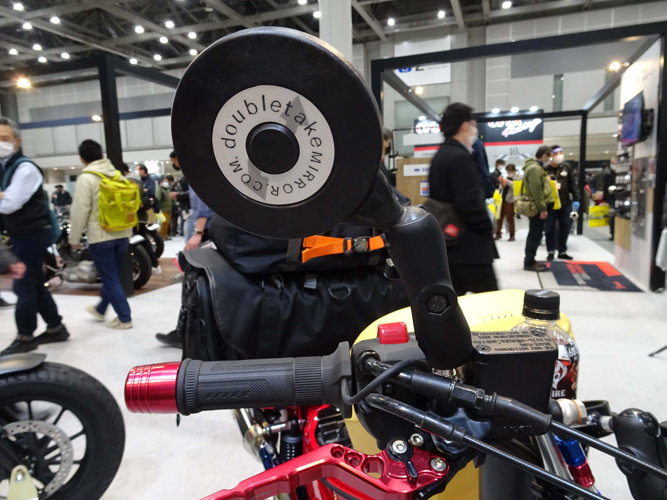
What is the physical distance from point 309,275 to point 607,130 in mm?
12632

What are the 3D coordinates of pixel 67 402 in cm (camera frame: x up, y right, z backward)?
(-40, -70, -114)

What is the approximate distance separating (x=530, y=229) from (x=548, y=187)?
490 millimetres

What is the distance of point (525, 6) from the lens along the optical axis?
354 inches

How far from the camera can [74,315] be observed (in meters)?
3.40

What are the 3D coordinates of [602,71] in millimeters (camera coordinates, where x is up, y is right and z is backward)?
(4164, 6288, -10086)

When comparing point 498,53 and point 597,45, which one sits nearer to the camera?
point 498,53

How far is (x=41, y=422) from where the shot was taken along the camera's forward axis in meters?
1.15

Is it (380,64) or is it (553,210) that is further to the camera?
(553,210)

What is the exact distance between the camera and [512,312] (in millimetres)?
791

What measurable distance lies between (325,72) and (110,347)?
111 inches

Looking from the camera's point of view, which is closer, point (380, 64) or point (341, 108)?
point (341, 108)

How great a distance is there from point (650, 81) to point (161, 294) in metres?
4.82

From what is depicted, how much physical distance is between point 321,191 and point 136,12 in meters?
10.5

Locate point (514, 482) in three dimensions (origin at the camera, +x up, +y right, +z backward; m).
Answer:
(-0.25, 0.19, -0.46)

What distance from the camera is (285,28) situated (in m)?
0.34

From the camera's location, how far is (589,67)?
8.78 metres

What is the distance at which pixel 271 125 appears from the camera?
344mm

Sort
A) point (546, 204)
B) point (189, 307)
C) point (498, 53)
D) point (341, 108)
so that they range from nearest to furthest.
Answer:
point (341, 108) → point (189, 307) → point (498, 53) → point (546, 204)

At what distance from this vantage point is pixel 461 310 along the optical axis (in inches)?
16.7

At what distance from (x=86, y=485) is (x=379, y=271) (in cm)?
98

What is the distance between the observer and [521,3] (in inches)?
356

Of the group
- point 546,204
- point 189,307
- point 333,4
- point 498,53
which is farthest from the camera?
point 546,204
